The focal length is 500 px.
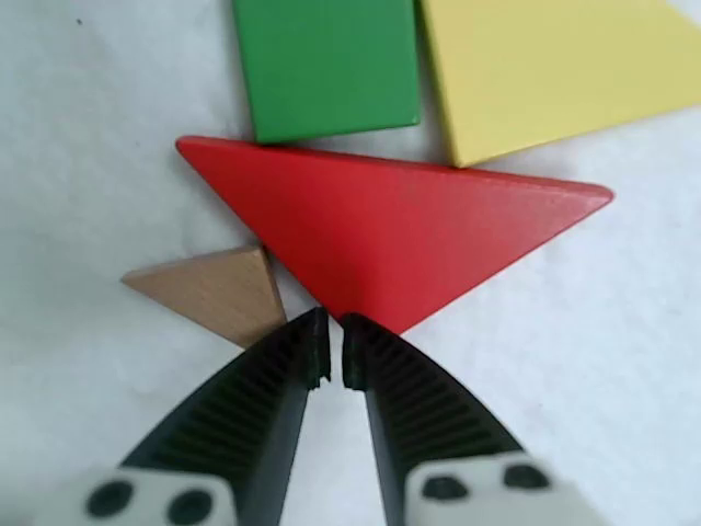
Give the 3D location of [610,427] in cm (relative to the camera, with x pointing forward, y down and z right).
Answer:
(13.7, 4.7, 7.3)

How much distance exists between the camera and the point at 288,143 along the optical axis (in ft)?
0.353

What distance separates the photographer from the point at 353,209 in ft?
0.345

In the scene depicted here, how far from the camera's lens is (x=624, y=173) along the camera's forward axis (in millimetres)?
114

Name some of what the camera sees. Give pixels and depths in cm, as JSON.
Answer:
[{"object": "wooden triangle", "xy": [219, 289], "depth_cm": 11.4}, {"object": "red triangle", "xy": [405, 236], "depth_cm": 10.7}]

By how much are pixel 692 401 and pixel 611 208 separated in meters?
0.062

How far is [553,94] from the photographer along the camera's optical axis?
9.5 centimetres

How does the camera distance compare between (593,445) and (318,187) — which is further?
(593,445)

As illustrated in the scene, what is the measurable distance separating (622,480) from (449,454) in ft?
0.314

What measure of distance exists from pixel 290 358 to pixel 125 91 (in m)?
0.068

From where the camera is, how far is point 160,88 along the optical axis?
10.8cm

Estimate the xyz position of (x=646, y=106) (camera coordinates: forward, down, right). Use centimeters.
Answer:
(9.6, -2.9, 5.8)

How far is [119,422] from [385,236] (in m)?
0.093

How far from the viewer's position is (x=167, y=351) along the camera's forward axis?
0.131 m

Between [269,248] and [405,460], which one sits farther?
[269,248]

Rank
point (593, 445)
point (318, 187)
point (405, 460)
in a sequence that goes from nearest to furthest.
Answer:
point (405, 460), point (318, 187), point (593, 445)

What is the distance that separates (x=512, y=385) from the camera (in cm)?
13.3

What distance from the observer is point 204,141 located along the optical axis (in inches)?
4.12
